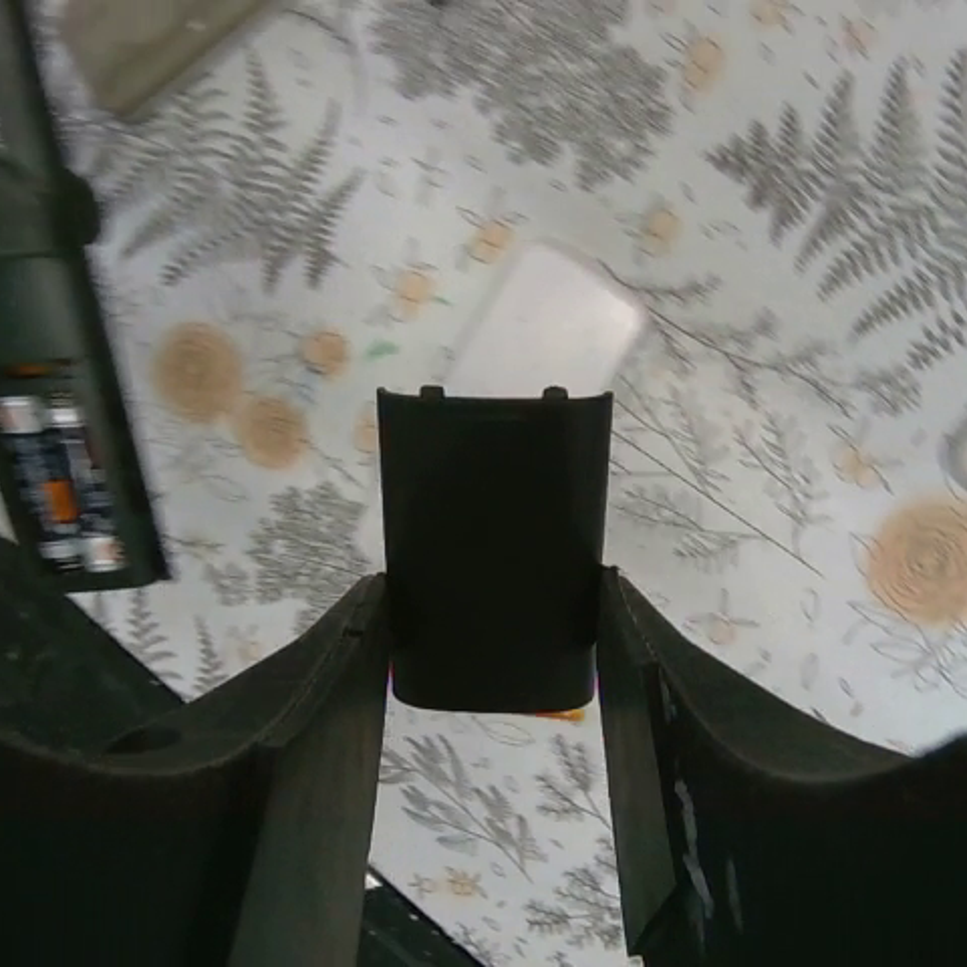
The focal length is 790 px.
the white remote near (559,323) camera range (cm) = 27.6
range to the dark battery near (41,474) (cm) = 18.7
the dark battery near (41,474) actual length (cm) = 4.5
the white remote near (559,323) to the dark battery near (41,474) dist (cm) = 16.6
